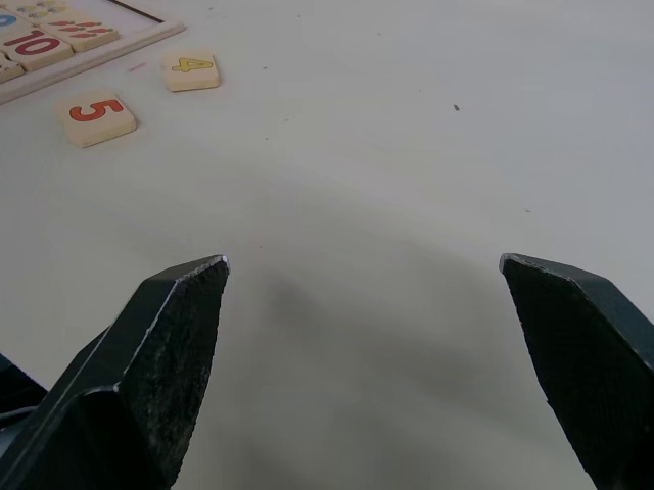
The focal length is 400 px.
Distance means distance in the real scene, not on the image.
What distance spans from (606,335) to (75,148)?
0.193m

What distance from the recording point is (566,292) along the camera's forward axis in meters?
0.074

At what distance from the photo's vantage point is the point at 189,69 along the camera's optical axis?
208mm

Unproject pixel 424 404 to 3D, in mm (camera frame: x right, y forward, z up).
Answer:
(26, 104, -43)

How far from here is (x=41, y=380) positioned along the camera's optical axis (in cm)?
10.7

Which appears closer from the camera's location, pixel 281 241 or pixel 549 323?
pixel 549 323

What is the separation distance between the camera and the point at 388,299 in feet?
0.426

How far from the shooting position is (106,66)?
209 mm

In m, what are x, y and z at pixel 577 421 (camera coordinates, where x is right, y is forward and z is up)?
(0.046, 0.071, -0.032)

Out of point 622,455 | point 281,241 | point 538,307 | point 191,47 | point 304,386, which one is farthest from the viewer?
point 191,47

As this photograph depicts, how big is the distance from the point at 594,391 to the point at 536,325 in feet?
0.063

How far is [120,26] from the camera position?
237mm

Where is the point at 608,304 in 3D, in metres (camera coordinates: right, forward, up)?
(0.048, 0.067, -0.010)

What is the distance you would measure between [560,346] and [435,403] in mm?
39

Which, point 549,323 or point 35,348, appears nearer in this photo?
point 549,323

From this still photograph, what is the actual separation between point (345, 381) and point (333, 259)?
4.3 cm

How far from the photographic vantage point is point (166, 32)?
0.777ft

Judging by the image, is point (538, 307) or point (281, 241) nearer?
point (538, 307)

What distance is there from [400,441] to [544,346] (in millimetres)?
42

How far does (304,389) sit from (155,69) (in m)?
0.188

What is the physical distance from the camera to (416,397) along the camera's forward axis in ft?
0.350

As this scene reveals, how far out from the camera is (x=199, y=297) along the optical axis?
0.081 m

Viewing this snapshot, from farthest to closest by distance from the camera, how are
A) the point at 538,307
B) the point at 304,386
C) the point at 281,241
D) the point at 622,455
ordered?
the point at 281,241
the point at 304,386
the point at 538,307
the point at 622,455
